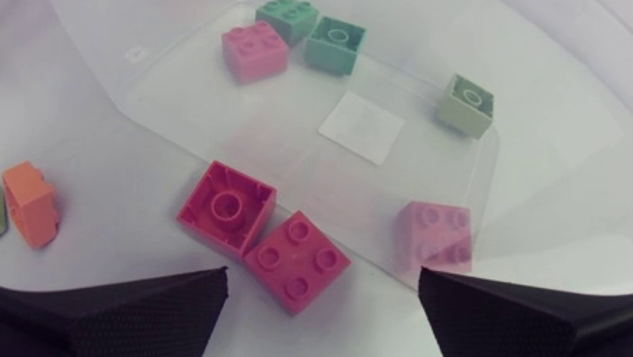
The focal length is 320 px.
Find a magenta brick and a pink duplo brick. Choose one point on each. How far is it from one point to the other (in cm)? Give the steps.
Magenta brick: at (229, 208), depth ≈ 13.8 cm
Pink duplo brick: at (293, 261), depth ≈ 12.7 cm
Difference across the image ≈ 3.7 cm
Depth difference = 13.8 − 12.7 = 1.1 cm
Straight-line distance = √(difference across the image² + depth difference²) = √(3.7² + 1.1²) = 3.9 cm
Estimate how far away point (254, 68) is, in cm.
18.4
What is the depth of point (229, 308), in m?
0.131
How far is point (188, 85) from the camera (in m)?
0.180
